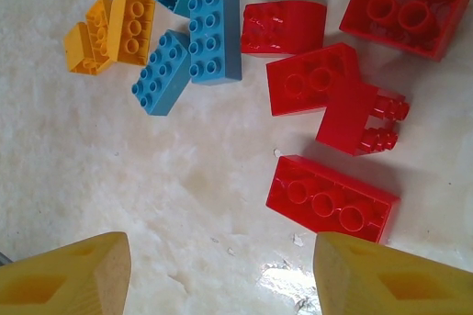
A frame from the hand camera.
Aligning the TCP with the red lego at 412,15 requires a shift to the right.
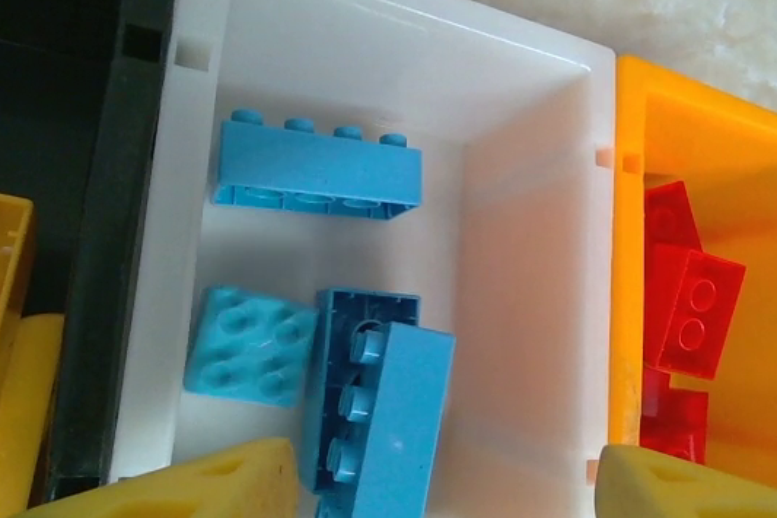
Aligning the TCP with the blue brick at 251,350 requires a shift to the left.
